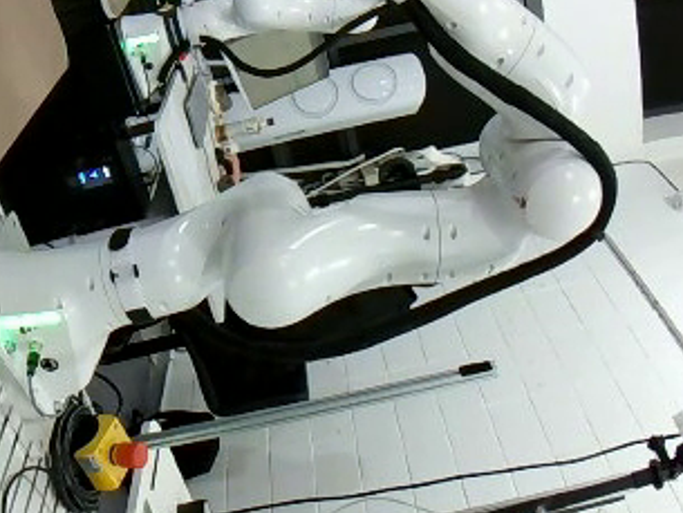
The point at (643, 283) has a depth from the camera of 12.3 ft.
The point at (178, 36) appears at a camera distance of 6.2 ft.
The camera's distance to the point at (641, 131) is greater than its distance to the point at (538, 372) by 5.1 ft.
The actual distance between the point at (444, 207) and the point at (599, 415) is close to 8.2 ft.
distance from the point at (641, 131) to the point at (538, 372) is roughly 7.6 ft
